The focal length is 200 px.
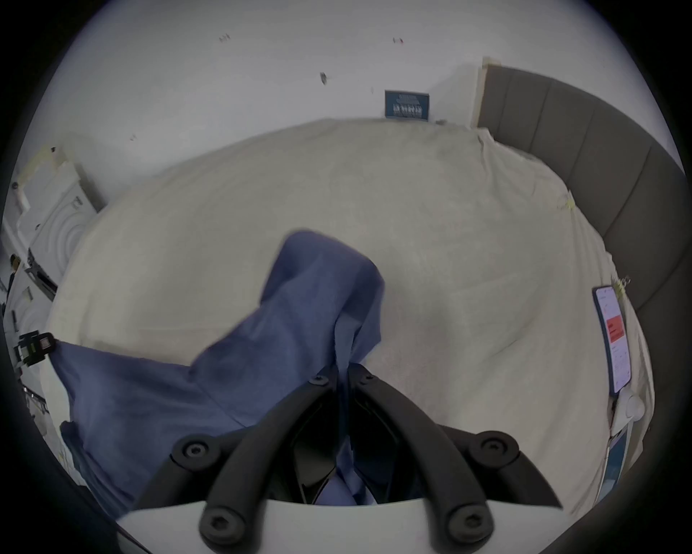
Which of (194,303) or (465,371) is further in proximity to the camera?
(194,303)

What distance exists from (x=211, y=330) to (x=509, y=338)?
29.6 cm

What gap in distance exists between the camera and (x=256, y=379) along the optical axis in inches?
5.87

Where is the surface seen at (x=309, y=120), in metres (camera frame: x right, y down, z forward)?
(-0.144, -0.605, 0.632)

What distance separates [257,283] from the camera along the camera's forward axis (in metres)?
0.20

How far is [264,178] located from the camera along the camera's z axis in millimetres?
340

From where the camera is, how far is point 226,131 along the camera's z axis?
60.7cm

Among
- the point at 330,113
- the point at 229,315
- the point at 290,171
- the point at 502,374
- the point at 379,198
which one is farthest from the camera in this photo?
the point at 330,113

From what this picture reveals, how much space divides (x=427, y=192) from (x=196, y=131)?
95.9cm

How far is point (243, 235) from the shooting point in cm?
24.8

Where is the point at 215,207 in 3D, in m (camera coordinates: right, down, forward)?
(-0.231, -0.124, 0.301)

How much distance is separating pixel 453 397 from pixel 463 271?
12.7cm

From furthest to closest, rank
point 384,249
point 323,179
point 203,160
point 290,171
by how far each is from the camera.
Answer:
point 203,160
point 290,171
point 323,179
point 384,249

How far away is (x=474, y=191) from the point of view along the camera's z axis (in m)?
0.27

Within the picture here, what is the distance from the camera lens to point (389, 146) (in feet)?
1.27

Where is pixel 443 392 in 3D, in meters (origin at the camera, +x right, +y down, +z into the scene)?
(0.079, 0.093, 0.137)

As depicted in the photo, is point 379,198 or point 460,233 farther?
point 379,198

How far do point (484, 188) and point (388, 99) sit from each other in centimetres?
60.6

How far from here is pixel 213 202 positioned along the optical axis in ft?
1.03

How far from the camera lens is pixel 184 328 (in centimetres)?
17.8

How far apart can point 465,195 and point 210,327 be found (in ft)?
1.25

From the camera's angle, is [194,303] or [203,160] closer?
[194,303]

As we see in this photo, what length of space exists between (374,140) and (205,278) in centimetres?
45.5
